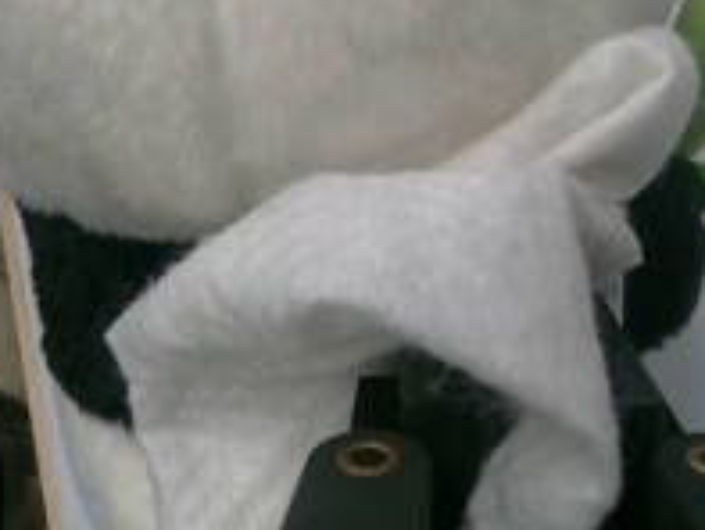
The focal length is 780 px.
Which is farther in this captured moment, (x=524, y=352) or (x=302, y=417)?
(x=302, y=417)

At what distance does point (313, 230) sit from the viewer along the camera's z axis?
0.264 ft

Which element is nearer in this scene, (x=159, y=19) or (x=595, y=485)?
(x=595, y=485)

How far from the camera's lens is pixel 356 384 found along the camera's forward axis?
0.094 metres

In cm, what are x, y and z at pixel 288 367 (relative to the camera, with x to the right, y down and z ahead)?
(-0.7, 1.2, 9.2)

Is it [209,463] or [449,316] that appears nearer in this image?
[449,316]

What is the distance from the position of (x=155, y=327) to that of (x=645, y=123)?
2.42 inches

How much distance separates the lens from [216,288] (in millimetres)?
85

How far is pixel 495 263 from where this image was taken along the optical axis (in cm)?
7.6

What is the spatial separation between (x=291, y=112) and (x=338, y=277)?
3.9 cm

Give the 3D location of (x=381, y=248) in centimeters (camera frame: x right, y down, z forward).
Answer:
(0.3, -0.2, 7.7)

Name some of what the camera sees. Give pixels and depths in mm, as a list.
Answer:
- crumpled white wipe [413, 291]: 76 mm

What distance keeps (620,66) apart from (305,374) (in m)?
0.052

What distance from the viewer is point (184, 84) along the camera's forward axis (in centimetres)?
10.7

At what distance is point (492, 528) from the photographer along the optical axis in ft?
0.248

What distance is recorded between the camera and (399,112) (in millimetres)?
109

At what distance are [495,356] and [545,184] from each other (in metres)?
0.019

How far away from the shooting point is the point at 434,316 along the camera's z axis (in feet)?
0.247
